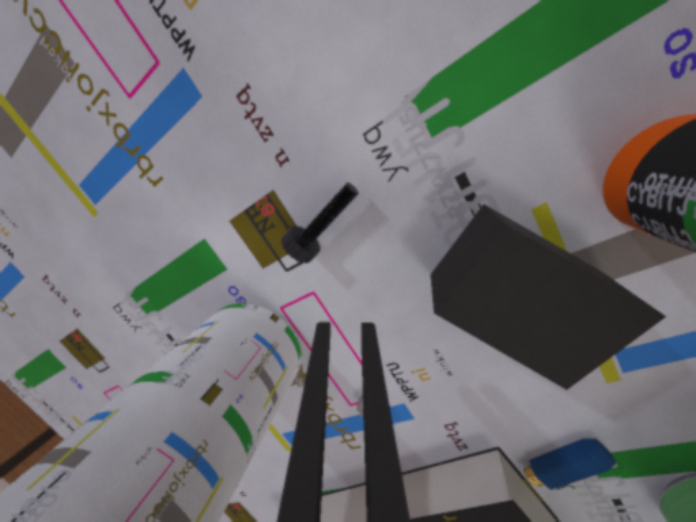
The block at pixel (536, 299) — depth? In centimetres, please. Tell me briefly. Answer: The distance from the camera to the block at pixel (536, 299) is 10.0 centimetres.
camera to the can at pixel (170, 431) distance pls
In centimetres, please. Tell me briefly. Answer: The distance between the lens and the can at pixel (170, 431) is 10.1 centimetres.
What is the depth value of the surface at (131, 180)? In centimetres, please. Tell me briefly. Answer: The distance from the camera to the surface at (131, 180) is 16.4 centimetres.
